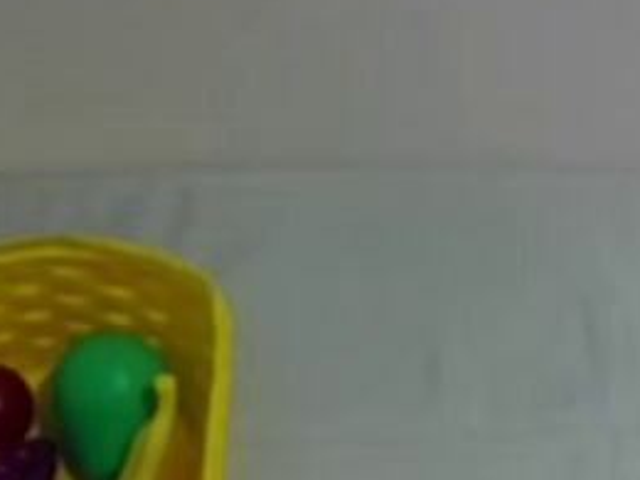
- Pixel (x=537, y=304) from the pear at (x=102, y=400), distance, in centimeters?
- 28.7 centimeters.
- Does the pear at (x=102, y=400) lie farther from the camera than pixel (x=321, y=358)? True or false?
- False.
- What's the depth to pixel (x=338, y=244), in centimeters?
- 64.2 centimeters.
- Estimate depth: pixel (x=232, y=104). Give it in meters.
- 0.660 meters.
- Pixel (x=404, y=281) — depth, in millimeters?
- 623 millimeters.
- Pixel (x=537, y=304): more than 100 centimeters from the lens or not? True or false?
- False.
